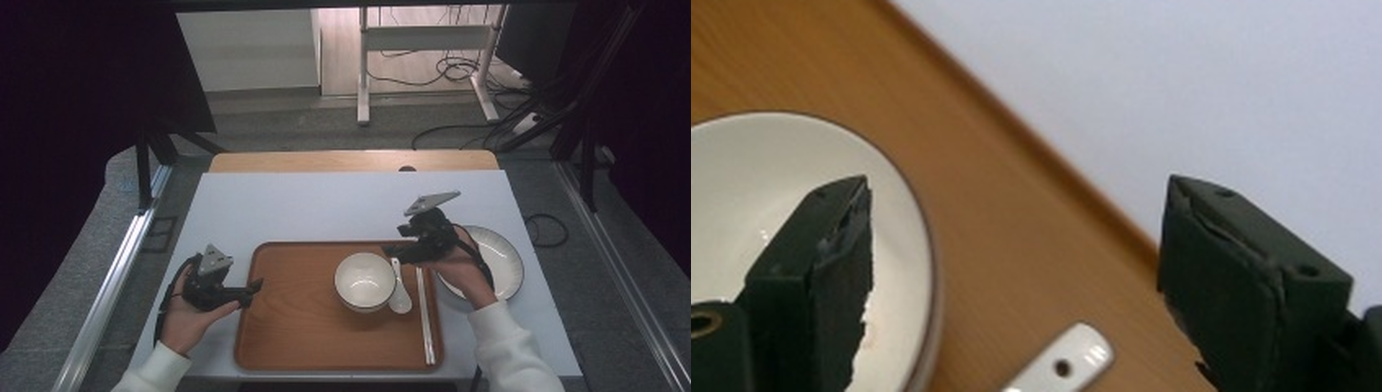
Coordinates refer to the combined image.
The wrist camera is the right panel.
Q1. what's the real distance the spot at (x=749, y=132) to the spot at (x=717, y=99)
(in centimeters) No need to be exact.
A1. 11 cm

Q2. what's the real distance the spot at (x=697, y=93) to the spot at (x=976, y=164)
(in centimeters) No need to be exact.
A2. 14 cm

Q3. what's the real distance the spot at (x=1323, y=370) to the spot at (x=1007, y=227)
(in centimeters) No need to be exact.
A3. 15 cm

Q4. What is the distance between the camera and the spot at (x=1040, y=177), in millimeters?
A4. 230 mm

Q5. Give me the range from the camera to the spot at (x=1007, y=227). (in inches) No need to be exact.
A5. 9 in

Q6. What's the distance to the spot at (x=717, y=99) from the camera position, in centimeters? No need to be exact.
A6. 25 cm

